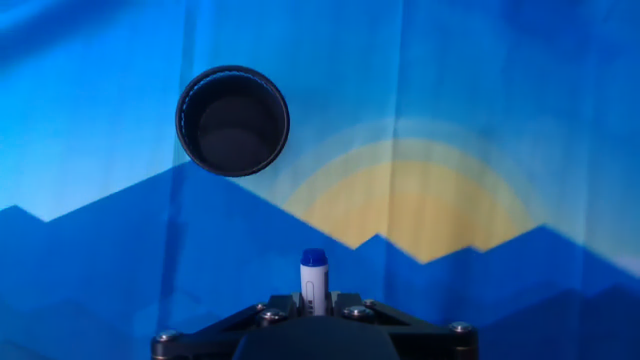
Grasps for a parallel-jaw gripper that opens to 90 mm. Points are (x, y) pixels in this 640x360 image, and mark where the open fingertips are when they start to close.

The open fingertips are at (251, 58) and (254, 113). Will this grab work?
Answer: Yes

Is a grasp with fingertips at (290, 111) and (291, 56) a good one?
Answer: No

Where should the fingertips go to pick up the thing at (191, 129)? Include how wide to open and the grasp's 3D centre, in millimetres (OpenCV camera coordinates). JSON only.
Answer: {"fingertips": [[254, 111], [287, 84]], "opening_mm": 36, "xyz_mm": [-43, -65, 373]}

